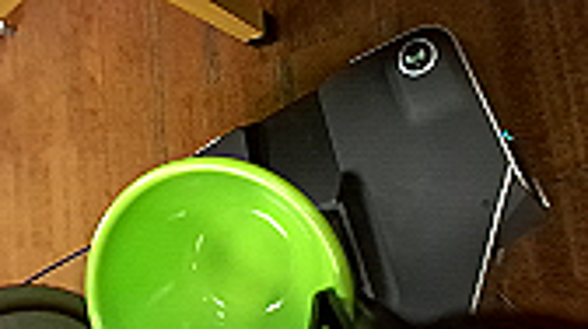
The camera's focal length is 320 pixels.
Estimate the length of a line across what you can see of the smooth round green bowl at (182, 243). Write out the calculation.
Physical size ≈ 11.3 cm
Edges: (92, 243), (337, 243)
Size in pixels = 337 − 92 = 245 px
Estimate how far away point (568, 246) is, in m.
0.590
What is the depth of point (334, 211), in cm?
47.8
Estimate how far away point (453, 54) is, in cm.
44.5
